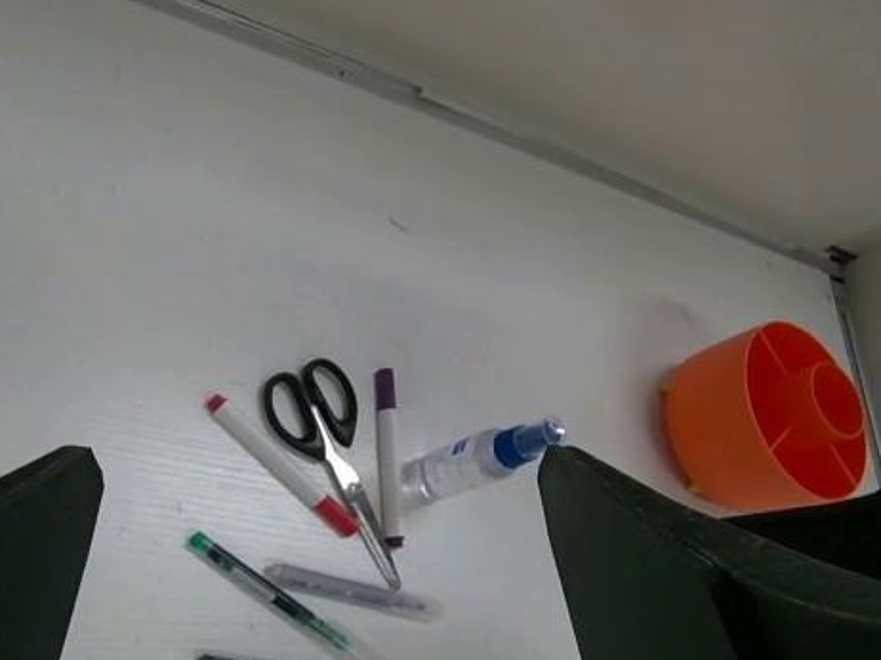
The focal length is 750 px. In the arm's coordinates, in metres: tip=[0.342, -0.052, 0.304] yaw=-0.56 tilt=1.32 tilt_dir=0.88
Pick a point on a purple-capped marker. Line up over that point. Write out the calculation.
Purple-capped marker: pixel (386, 382)
Spot straight below the gripper: (86, 606)
Offset right in the image ≈ 0.179 m
Offset up in the image ≈ 0.157 m
Image right, in the arm's axes = (cos(yaw), sin(yaw)) = (cos(-0.56), sin(-0.56)) = (0.847, -0.531)
Image up, in the arm's axes = (-sin(yaw), cos(yaw)) = (0.531, 0.847)
Move = offset right × image right + offset up × image up = 0.179 × (0.847, -0.531) + 0.157 × (0.531, 0.847) = (0.235, 0.038) m
New position = tip + move = (0.342, -0.052) + (0.235, 0.038) = (0.577, -0.014) m
Distance to move = √(0.235² + 0.038²) = 0.238 m
Lined up to begin with (within 0.02 m)? 0.238 ≥ 0.02, so no
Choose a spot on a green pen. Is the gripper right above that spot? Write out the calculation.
Green pen: pixel (237, 573)
Spot straight below the gripper: (86, 606)
Offset right in the image ≈ 0.080 m
Offset up in the image ≈ 0.022 m
Image right, in the arm's axes = (cos(yaw), sin(yaw)) = (cos(-0.56), sin(-0.56)) = (0.847, -0.531)
Image up, in the arm's axes = (-sin(yaw), cos(yaw)) = (0.531, 0.847)
Move = offset right × image right + offset up × image up = 0.080 × (0.847, -0.531) + 0.022 × (0.531, 0.847) = (0.079, -0.024) m
New position = tip + move = (0.342, -0.052) + (0.079, -0.024) = (0.421, -0.076) m
Distance to move = √(0.079² + (-0.024)²) = 0.083 m
Lined up (within 0.02 m)? 0.083 ≥ 0.02, so no
